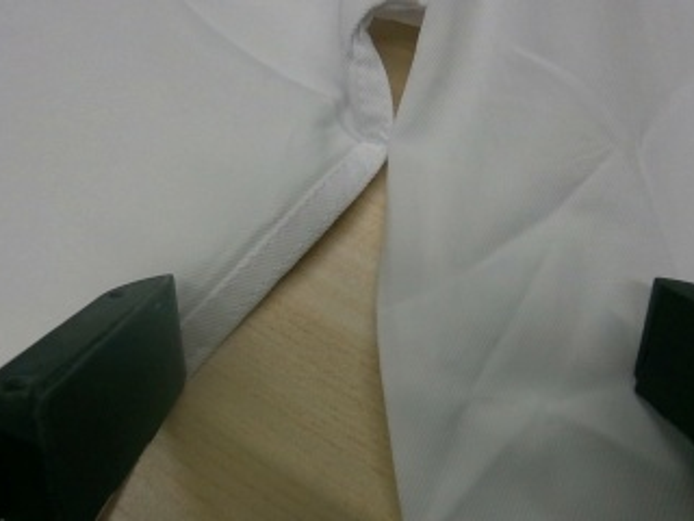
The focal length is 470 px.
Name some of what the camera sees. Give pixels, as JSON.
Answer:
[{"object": "sleeve", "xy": [577, 218]}]

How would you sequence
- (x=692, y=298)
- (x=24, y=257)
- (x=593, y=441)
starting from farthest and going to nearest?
(x=24, y=257), (x=593, y=441), (x=692, y=298)

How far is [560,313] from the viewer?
0.373ft

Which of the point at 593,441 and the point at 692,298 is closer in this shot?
the point at 692,298

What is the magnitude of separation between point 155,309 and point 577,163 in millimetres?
113

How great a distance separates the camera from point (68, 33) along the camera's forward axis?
0.526ft

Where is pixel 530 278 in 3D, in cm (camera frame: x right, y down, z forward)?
(4.7, 0.5, 11.8)

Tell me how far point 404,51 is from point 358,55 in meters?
0.020

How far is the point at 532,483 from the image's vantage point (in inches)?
4.04

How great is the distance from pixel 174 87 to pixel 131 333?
0.334 feet

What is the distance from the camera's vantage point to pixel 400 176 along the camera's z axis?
132 mm

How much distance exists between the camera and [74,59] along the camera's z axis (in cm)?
15.6

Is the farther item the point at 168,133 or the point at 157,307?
the point at 168,133

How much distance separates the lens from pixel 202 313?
0.402 ft

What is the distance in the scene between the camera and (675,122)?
0.131 meters

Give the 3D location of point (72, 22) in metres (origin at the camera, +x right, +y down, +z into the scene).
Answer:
(-0.093, -0.080, 0.162)

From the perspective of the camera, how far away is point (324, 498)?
0.349 feet

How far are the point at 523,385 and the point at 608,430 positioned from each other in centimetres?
2.1
